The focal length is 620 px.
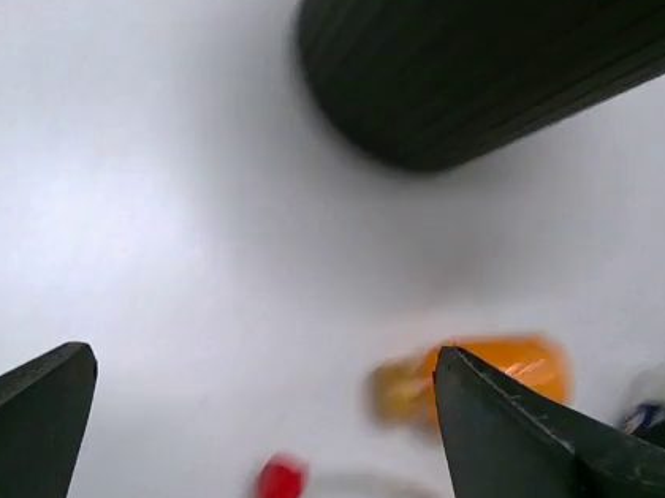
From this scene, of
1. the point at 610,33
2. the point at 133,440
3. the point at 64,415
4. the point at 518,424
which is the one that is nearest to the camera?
the point at 518,424

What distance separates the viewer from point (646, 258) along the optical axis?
578mm

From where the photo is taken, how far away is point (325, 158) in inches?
18.55

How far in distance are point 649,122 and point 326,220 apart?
0.364 metres

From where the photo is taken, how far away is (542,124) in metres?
0.388

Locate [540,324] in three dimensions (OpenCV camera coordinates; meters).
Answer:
(0.167, 0.062, 0.511)

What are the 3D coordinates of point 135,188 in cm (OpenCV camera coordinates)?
(-13.1, -4.0, 40.7)

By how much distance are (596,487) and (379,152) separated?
1.366 ft

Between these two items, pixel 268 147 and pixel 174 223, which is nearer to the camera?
pixel 174 223

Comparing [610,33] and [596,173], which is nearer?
[610,33]

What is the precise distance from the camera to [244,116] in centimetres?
45.3

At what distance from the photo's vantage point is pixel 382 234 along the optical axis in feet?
1.552

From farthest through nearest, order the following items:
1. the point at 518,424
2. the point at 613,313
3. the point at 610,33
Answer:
1. the point at 613,313
2. the point at 610,33
3. the point at 518,424

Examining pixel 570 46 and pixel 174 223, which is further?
pixel 174 223

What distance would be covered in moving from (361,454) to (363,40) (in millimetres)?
270

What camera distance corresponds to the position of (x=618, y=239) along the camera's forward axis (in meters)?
0.569

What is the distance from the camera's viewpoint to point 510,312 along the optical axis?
1.649ft

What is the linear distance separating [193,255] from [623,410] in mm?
374

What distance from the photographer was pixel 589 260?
55.0 cm

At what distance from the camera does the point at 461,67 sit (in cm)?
34.5

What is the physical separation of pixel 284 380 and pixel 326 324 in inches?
1.98

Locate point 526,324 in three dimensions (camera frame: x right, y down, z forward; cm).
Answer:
(15.4, 6.1, 50.5)

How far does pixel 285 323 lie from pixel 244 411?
6.6 centimetres
